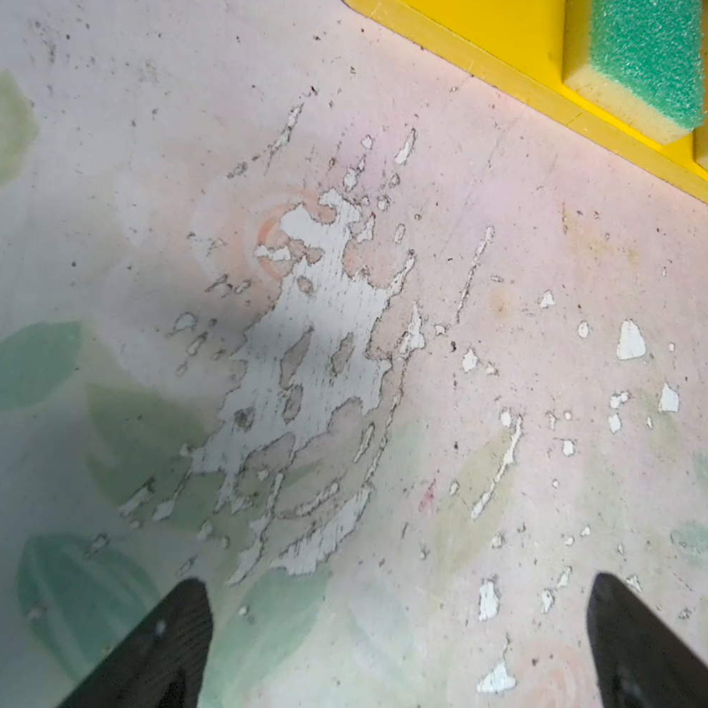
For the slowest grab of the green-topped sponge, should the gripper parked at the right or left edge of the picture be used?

left

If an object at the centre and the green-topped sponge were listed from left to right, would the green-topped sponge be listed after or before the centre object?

after

